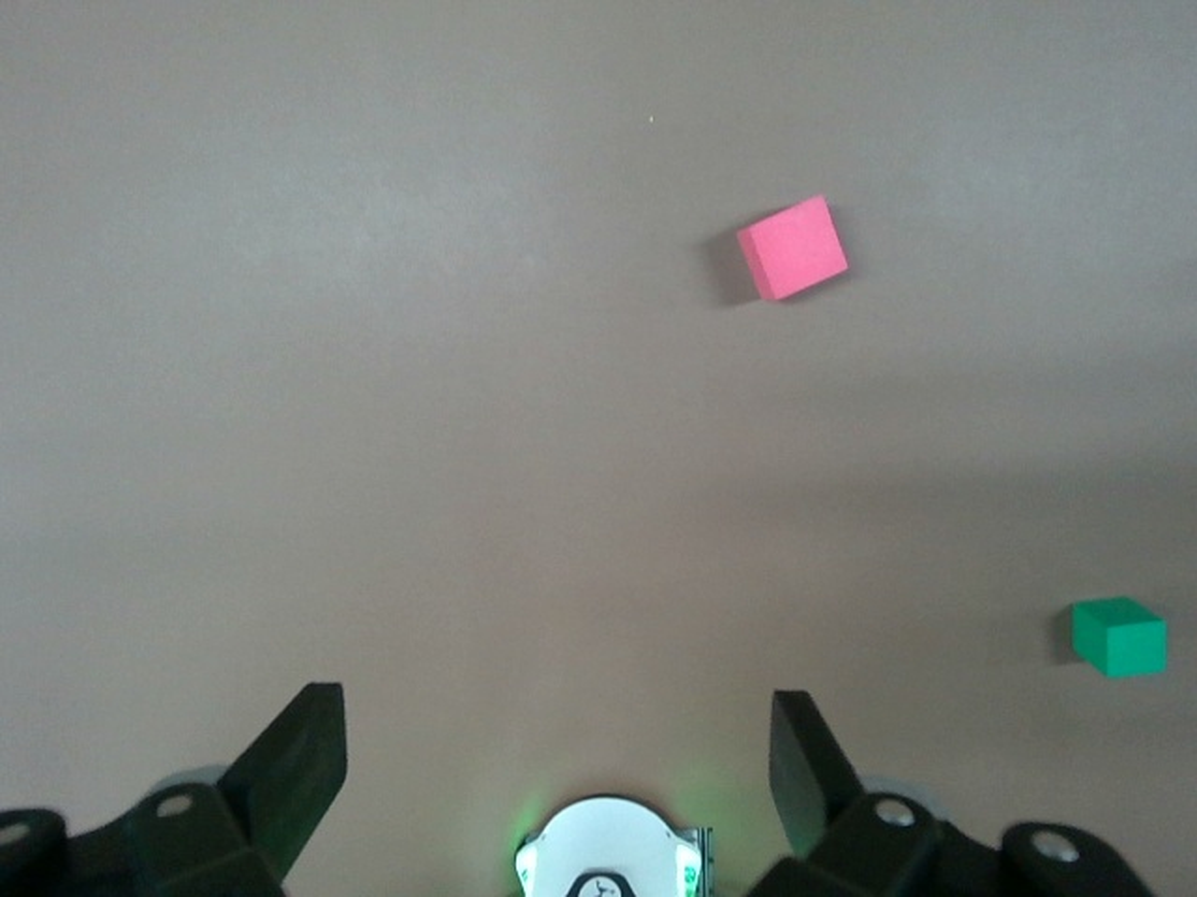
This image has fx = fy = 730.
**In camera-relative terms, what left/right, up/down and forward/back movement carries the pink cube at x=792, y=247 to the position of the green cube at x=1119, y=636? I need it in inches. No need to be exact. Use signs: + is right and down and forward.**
(12, 12, 3)

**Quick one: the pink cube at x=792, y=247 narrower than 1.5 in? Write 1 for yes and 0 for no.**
0

